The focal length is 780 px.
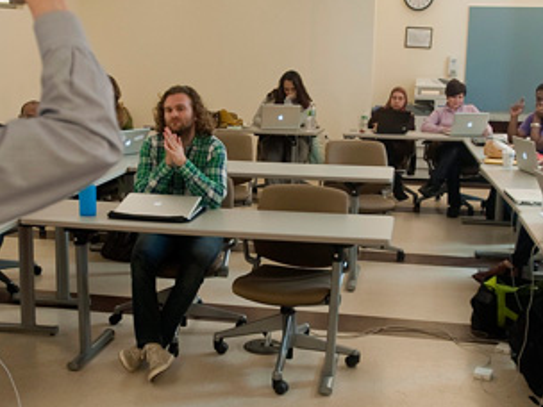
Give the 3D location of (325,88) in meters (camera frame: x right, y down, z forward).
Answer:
(0.68, -1.45, 9.96)

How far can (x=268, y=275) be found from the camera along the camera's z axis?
395 cm

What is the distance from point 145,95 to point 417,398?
7.50 metres

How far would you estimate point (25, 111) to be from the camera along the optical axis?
4831mm

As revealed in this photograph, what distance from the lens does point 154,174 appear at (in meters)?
4.18

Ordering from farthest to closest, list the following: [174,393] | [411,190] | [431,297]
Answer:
[411,190] → [431,297] → [174,393]

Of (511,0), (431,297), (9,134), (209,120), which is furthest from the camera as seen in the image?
(511,0)

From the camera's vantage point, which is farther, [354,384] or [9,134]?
[354,384]

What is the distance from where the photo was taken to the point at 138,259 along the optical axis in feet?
12.5

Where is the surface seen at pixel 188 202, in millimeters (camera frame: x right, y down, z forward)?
(-417, -2, 3889)

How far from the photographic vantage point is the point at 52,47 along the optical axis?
105 cm

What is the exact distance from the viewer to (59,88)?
3.35 ft

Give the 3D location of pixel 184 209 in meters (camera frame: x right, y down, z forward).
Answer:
(-0.42, 0.03, 3.77)

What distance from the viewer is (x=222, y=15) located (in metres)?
10.0

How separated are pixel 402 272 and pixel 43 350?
2650mm

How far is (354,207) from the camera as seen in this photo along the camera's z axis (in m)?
5.56

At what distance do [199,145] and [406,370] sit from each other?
1.58 metres

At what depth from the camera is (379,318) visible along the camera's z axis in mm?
4584

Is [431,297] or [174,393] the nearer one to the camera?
[174,393]

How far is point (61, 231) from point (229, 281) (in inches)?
57.8

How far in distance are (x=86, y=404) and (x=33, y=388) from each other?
328mm

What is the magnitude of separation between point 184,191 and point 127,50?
647cm

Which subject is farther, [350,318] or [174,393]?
[350,318]
